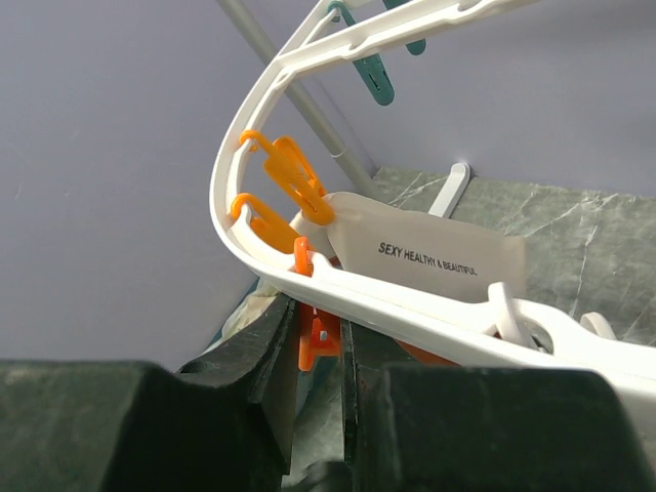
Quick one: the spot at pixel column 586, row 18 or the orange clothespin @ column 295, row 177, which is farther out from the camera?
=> The spot at pixel column 586, row 18
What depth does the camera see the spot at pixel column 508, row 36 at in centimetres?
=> Roughly 46.3 cm
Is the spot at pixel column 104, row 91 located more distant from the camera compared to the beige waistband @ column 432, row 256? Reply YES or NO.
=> YES
